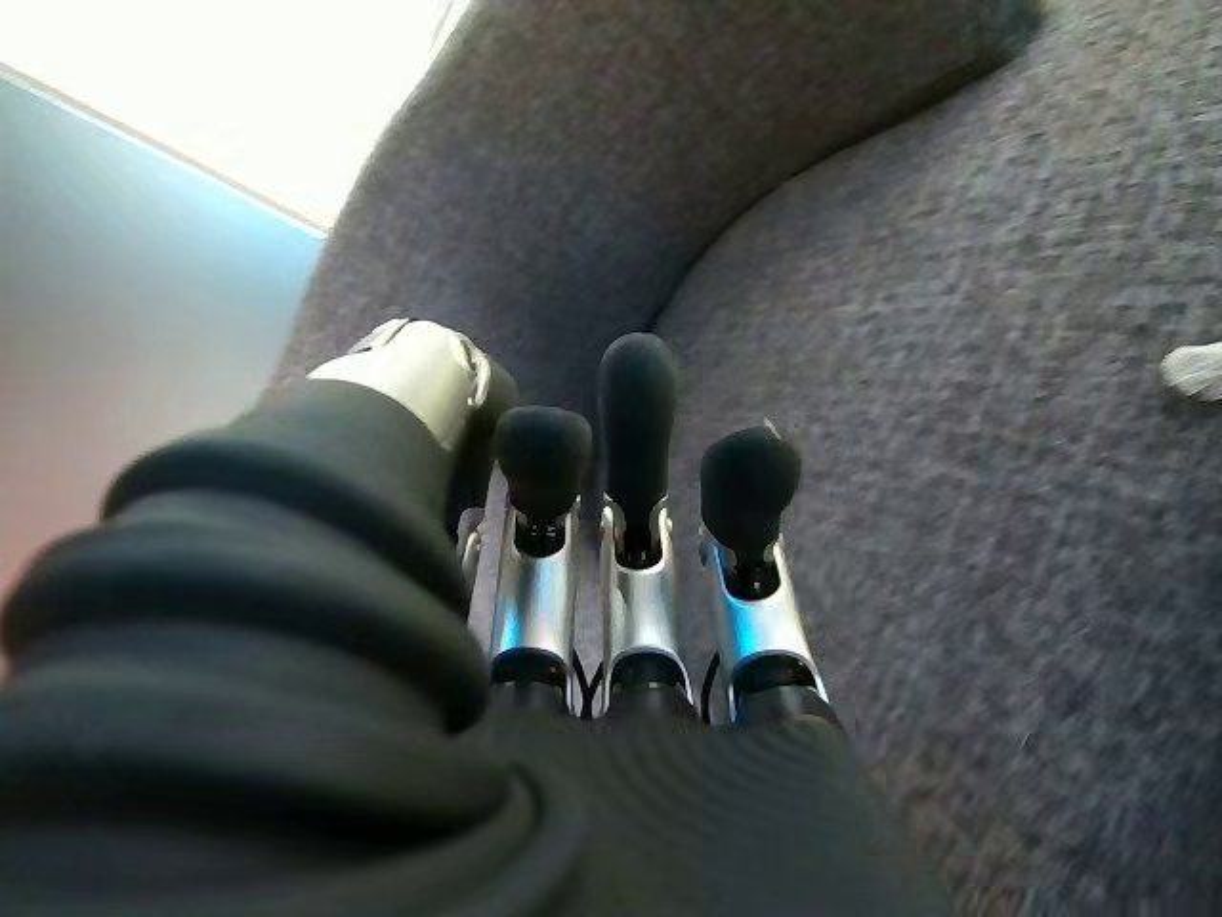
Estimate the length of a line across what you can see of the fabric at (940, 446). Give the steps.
Actual size: about 46.2 cm
Edge pixels: (940, 107), (940, 856)
Size in the image = 856 - 107 = 749 px
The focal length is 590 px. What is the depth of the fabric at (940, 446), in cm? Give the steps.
Depth = focal length * actual size / size in the image = 590 * 46.2 / 749 = 36.4 cm
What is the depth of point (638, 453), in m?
0.113
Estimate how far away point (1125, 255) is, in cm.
28.2
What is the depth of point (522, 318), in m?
0.702
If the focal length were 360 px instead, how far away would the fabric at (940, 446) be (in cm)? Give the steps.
Depth = focal length * actual size / size in the image = 360 * 46.2 / 749 = 22.2 cm
